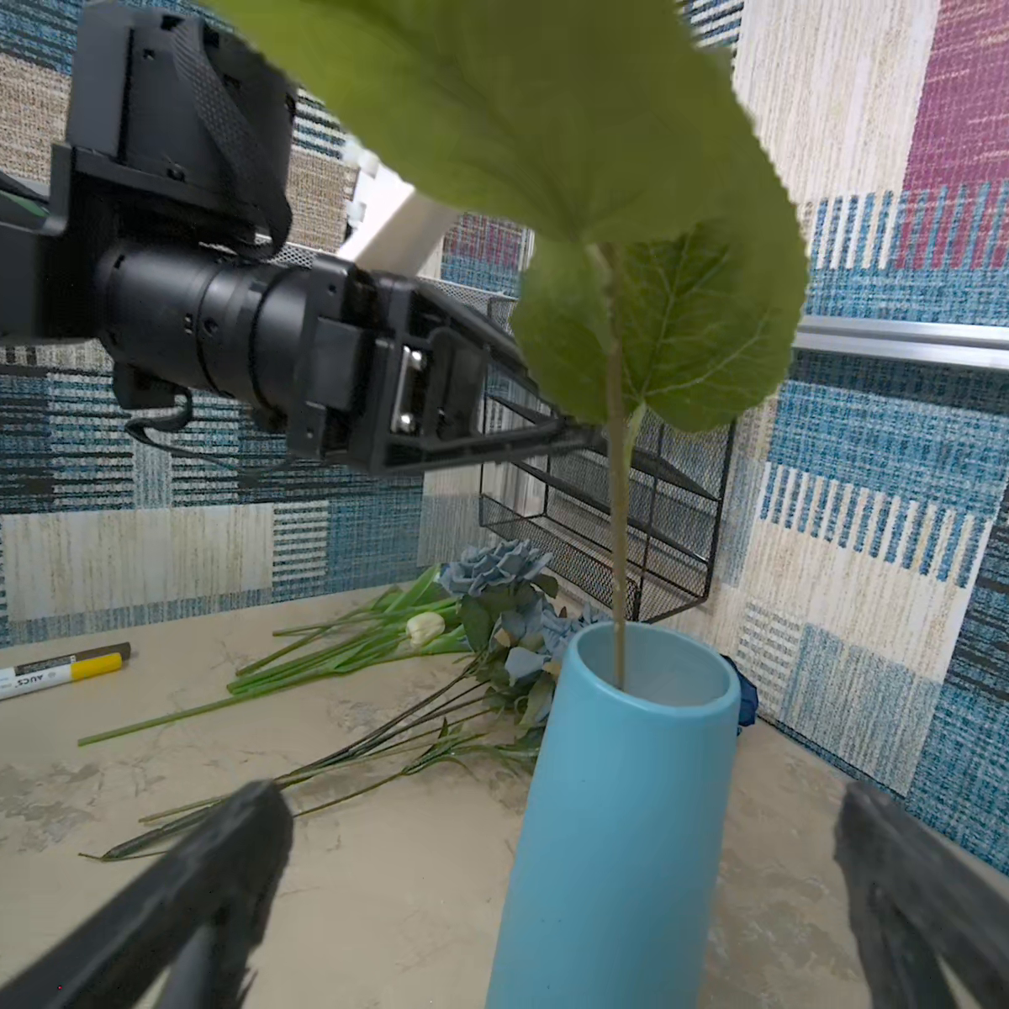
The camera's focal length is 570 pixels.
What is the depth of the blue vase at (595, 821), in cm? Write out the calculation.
Actual size ~ 7.7 cm
Edges: (527, 810), (721, 842)
Size in the image = sqrt((721 - 527)**2 + (842 - 810)**2) = 197 px
Depth = focal length * actual size / size in the image = 570 * 7.7 / 197 = 22.3 cm
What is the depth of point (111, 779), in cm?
41.7
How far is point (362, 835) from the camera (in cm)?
40.0
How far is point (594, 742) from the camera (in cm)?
21.0
